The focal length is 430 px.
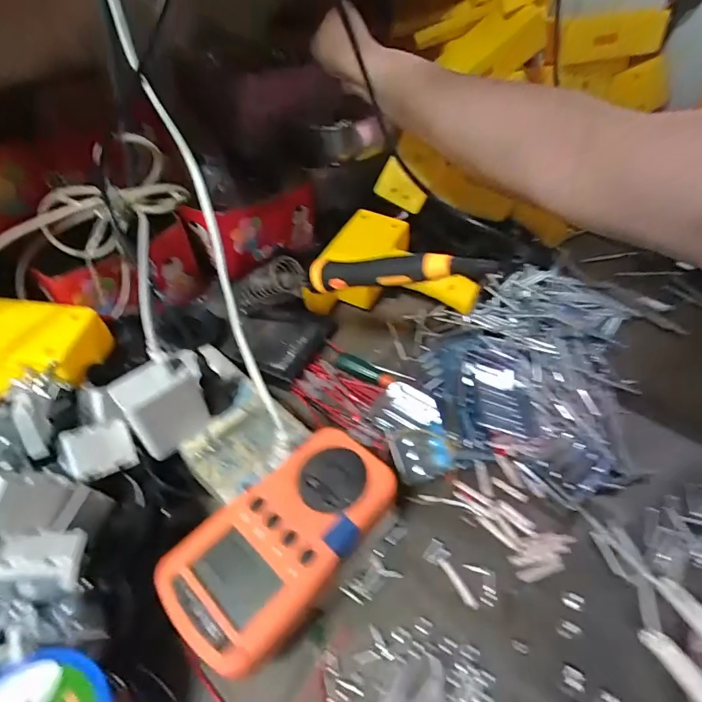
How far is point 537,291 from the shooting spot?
1.495ft

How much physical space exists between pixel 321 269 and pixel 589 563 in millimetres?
264

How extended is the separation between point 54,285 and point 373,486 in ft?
1.045

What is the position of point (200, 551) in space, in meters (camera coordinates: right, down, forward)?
(-0.078, 0.104, 0.227)

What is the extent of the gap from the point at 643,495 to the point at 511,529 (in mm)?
102

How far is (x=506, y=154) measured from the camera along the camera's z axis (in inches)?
13.63

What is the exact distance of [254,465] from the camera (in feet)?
0.979

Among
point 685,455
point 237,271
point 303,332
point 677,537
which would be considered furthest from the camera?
point 237,271

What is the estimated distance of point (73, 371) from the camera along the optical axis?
0.338 m

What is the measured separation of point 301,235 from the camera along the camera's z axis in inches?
20.10

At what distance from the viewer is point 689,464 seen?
0.320m

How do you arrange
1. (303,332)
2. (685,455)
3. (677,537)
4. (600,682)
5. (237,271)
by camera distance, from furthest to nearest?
1. (237,271)
2. (303,332)
3. (685,455)
4. (677,537)
5. (600,682)

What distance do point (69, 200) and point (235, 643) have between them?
1.003 ft

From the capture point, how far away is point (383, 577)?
0.274 meters

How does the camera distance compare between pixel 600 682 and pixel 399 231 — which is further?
pixel 399 231

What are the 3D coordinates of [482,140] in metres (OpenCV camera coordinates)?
(0.109, -0.175, 0.351)

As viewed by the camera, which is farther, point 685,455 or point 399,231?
point 399,231

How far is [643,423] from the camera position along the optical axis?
13.71 inches

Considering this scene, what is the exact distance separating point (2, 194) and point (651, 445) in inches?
22.13

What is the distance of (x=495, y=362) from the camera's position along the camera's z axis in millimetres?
386

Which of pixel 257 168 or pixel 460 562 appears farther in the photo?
pixel 257 168

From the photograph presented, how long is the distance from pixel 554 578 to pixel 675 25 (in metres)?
0.642

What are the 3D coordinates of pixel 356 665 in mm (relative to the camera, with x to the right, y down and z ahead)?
(3, 175, 244)
